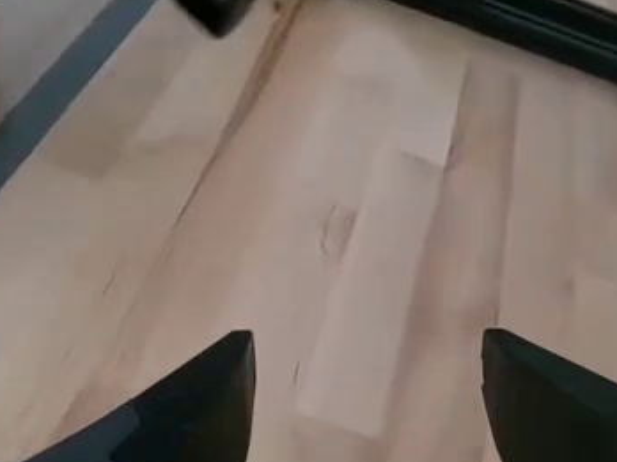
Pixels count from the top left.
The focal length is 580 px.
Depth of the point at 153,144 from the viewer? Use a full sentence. The distance between the lens and the point at 153,144 is 0.339 metres.
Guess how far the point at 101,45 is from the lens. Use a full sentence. Judging by eye, the point at 101,45 is 0.378 metres from the camera.
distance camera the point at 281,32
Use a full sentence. The distance between the lens and the point at 281,32 is 0.424 metres.
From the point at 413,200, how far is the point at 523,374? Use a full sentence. As the crow flies, the point at 413,200 to the point at 523,374 is 0.275 metres.
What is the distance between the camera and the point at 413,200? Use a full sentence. The range from the camera to the point at 413,200 is 0.355 metres.
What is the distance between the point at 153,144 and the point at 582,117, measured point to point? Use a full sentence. The point at 153,144 and the point at 582,117 are 0.319 metres apart.
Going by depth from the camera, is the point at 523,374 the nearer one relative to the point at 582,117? Yes.
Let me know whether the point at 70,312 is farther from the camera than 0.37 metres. No.
